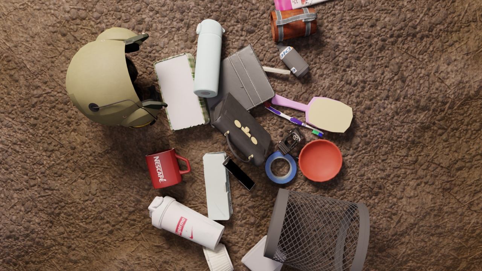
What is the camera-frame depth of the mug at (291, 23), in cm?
90.8
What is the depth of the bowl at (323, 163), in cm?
98.8
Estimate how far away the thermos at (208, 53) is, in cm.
93.0
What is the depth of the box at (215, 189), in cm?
101.3
